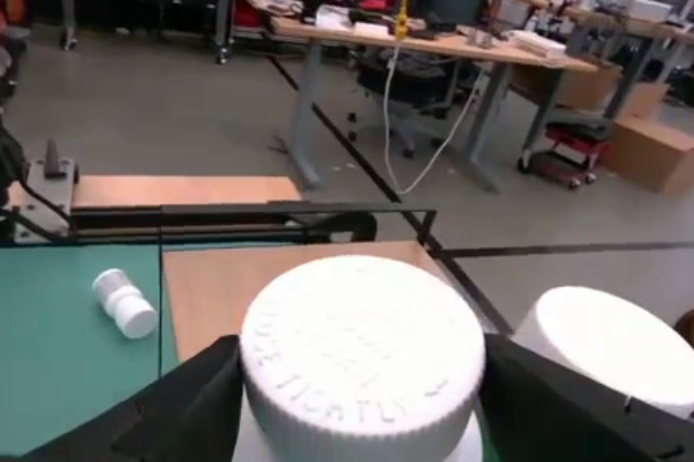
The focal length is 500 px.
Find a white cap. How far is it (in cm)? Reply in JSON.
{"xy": [363, 336], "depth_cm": 10.1}
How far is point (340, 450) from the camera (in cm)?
8.7
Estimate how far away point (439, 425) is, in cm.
8.8
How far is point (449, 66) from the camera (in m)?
3.066
